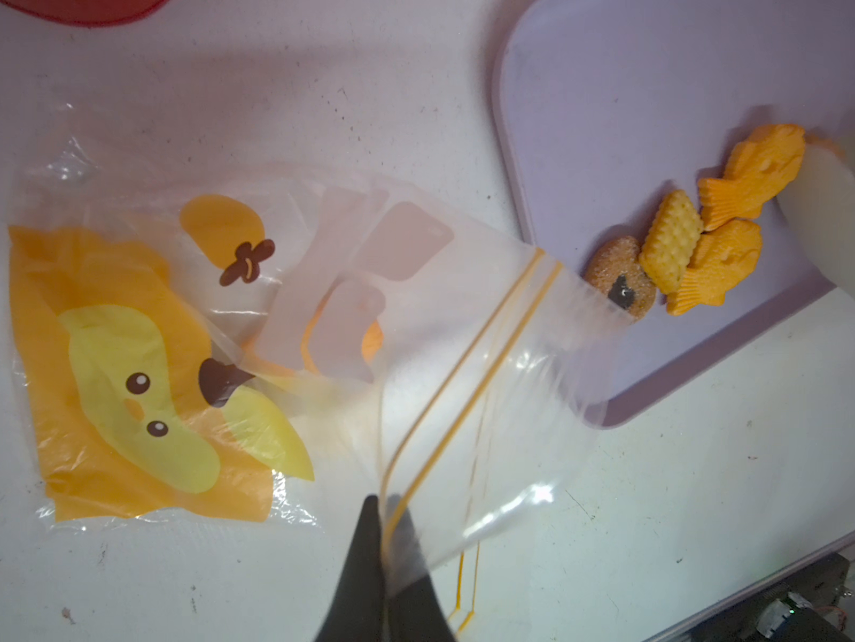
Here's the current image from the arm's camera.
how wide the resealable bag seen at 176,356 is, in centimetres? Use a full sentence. The resealable bag seen at 176,356 is roughly 16.9 centimetres across.
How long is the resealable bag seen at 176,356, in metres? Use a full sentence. The span of the resealable bag seen at 176,356 along its longest direction is 0.311 metres.
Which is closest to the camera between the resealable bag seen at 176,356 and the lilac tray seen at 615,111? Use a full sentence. Checking the resealable bag seen at 176,356 against the lilac tray seen at 615,111, the one with less depth is the resealable bag.
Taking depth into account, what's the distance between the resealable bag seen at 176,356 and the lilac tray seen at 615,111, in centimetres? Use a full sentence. The straight-line distance between the resealable bag seen at 176,356 and the lilac tray seen at 615,111 is 23.8 centimetres.
